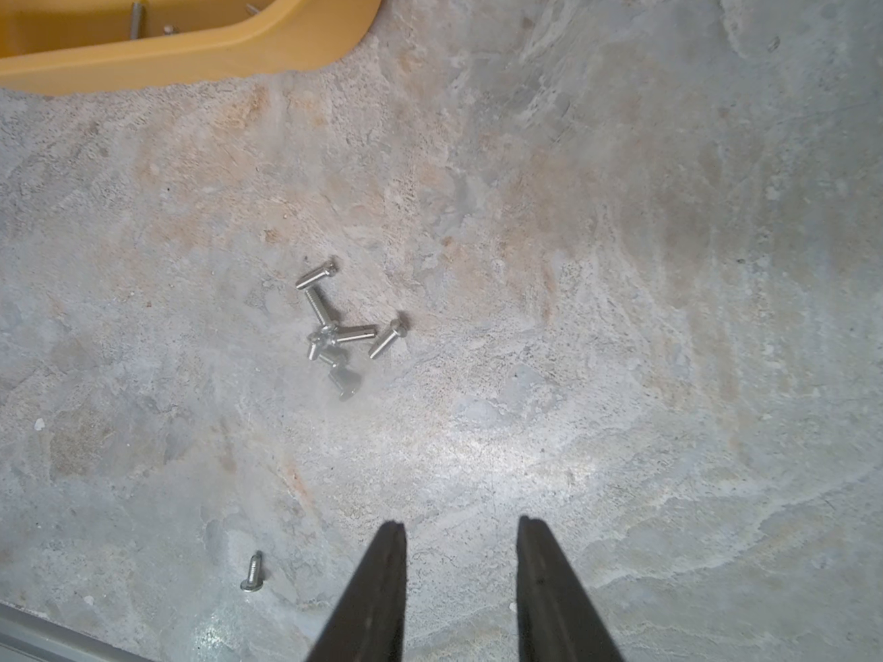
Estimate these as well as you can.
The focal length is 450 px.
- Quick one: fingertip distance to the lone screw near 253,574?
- Roughly 233 mm.
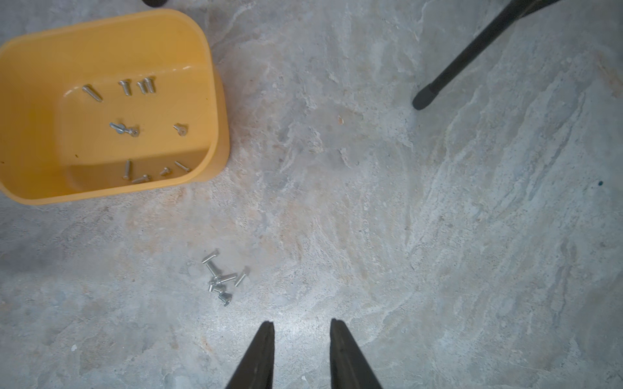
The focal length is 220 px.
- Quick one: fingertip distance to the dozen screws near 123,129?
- Roughly 333 mm.
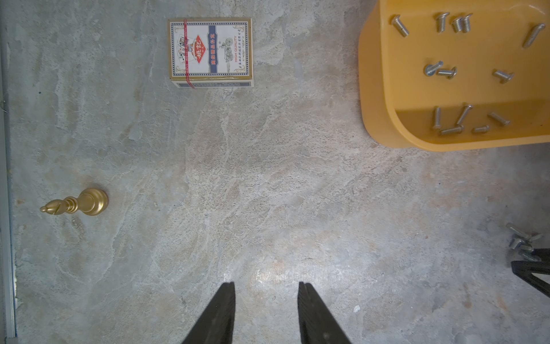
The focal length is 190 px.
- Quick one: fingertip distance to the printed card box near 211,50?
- Roughly 212 mm.
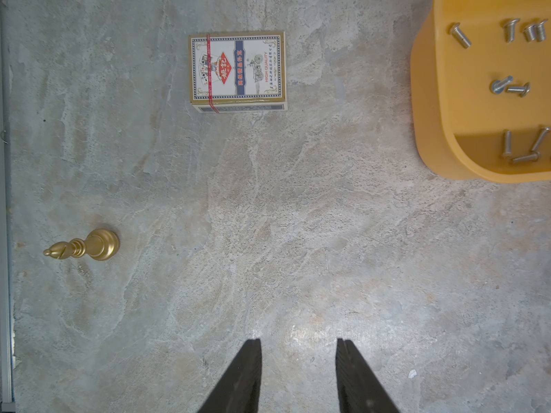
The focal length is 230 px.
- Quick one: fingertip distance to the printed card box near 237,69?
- Roughly 214 mm.
